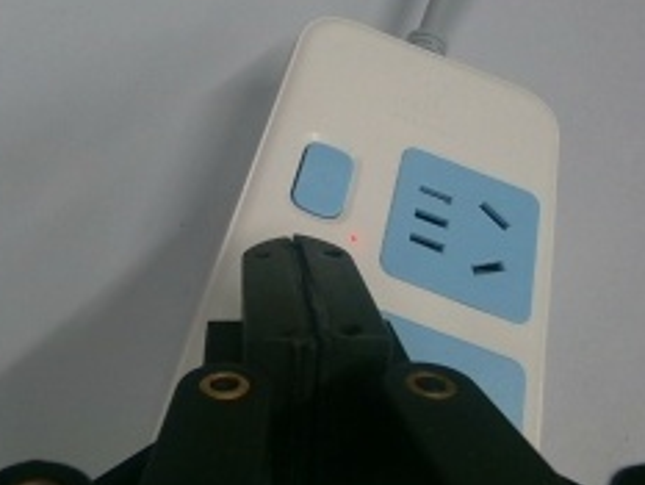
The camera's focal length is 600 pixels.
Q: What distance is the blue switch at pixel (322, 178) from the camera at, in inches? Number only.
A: 5.1
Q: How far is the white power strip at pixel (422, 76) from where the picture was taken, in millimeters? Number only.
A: 148
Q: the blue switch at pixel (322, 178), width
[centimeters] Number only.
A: 1.1
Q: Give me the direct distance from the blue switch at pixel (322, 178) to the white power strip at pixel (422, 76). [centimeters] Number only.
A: 4.3
